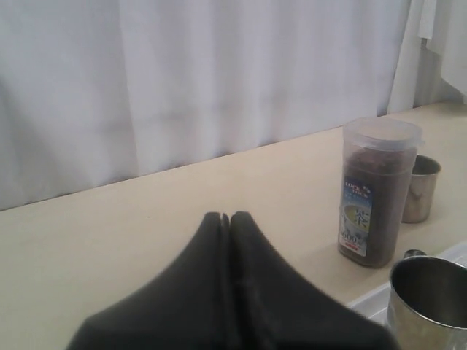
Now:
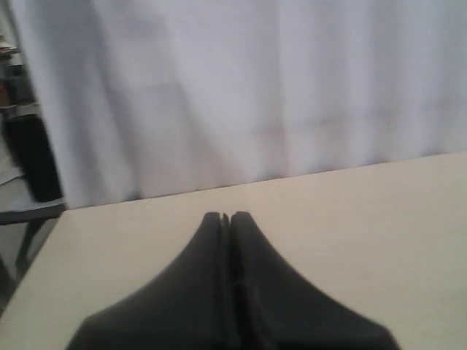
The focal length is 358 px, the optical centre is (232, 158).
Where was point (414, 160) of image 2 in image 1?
[257, 149]
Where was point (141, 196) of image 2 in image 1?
out of view
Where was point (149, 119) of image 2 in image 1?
out of view
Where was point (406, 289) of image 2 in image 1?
hidden
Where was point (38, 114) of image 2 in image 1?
out of view
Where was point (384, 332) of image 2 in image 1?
on the gripper
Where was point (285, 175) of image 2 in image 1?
[137, 174]
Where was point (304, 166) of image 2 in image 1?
[156, 163]
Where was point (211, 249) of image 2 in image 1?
on the gripper
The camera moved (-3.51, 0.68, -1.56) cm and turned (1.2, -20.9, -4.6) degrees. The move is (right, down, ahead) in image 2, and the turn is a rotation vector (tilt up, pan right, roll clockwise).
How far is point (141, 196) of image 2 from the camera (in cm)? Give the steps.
Same point in image 1: out of view, so can't triangulate
Estimated depth ~ 71.2 cm
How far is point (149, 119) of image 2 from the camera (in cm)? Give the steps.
Same point in image 1: out of view, so can't triangulate
Estimated depth ~ 66.3 cm
